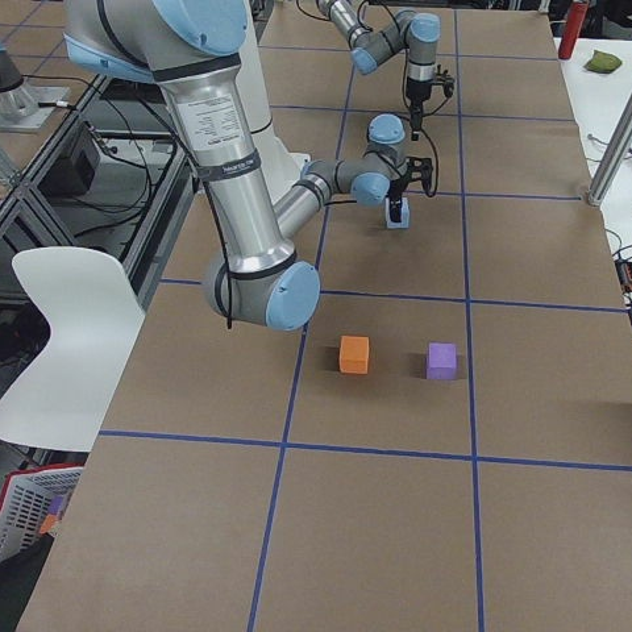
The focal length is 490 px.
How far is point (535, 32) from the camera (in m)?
2.043
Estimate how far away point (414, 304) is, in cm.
122.5
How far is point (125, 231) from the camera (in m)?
2.327
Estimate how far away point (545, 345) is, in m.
1.158
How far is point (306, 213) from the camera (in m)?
1.028
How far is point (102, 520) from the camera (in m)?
0.933
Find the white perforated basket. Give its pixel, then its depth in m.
(26, 495), 1.631 m
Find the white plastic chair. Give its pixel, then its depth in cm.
(90, 300), 153.5 cm
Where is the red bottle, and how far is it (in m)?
(576, 19), 1.970 m
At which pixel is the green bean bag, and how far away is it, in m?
(601, 62), 2.037 m
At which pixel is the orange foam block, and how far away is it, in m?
(354, 352), 1.071 m
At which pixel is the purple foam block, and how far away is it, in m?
(443, 356), 1.071 m
